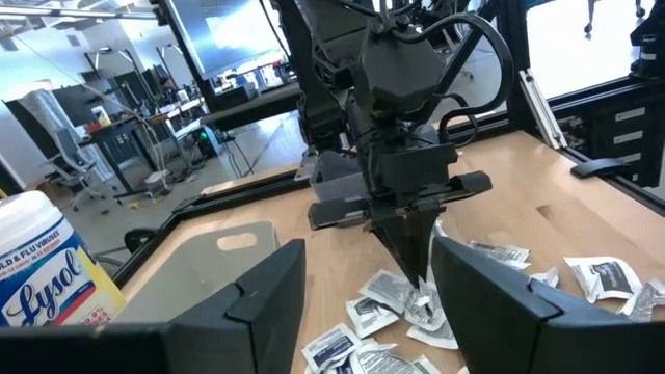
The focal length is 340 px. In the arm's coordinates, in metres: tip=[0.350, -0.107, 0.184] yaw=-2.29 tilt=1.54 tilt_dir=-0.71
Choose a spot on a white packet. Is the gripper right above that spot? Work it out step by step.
White packet: pixel (606, 275)
Spot straight below the gripper: below the picture
Gap right in the picture ~ 0.180 m
Gap up in the picture ~ 0.142 m
Picture right, in the arm's axes = (cos(yaw), sin(yaw)) = (cos(-2.29), sin(-2.29)) = (-0.659, -0.752)
Picture up, in the arm's axes = (-sin(yaw), cos(yaw)) = (0.752, -0.659)
Move = gap right * picture right + gap up * picture up = 0.180 * (-0.659, -0.752) + 0.142 * (0.752, -0.659) = (-0.012, -0.229) m
Goal = tip + move = (0.350, -0.107) + (-0.012, -0.229) = (0.338, -0.336) m
Length of the move = sqrt((-0.012)**2 + (-0.229)**2) = 0.229 m
Lined up (within 0.02 m)? 0.229 >= 0.02, so no
